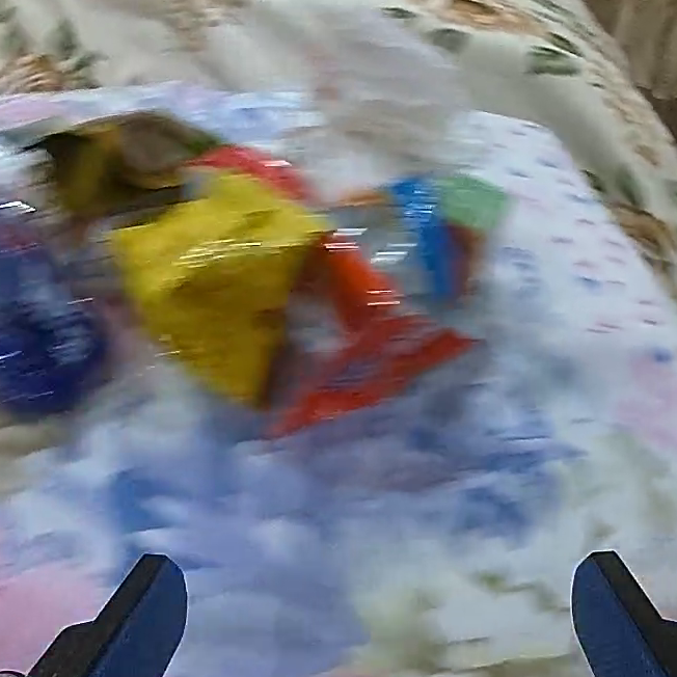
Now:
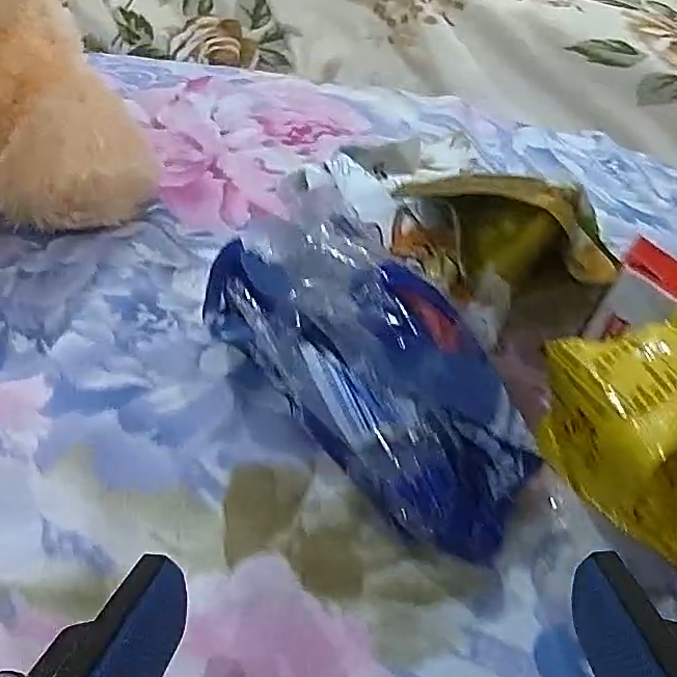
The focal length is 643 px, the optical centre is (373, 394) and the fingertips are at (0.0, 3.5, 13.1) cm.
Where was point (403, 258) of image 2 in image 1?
[13, 200]
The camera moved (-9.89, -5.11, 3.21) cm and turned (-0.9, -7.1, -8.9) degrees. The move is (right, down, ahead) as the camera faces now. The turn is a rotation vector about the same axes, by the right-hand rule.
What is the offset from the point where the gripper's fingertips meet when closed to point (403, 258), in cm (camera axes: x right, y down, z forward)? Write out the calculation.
In image 1: (13, 200)
Lens distortion: too large to triangulate
Estimated depth ≈ 17.2 cm
Right of the camera = (x − centre x) × depth ÷ focal length = (403 − 373) × 17.2 ÷ 643 = 0.8 cm
Down from the camera = (y − centre y) × depth ÷ focal length = (258 − 394) × 17.2 ÷ 643 = -3.6 cm
From the fingertips = (right, down, depth) − fingertips = (0.8, -3.6, 17.2) − (0.0, 3.5, 13.1) = (0.8, -7.1, 4.1) cm
Is that point where the fingertips would close? no
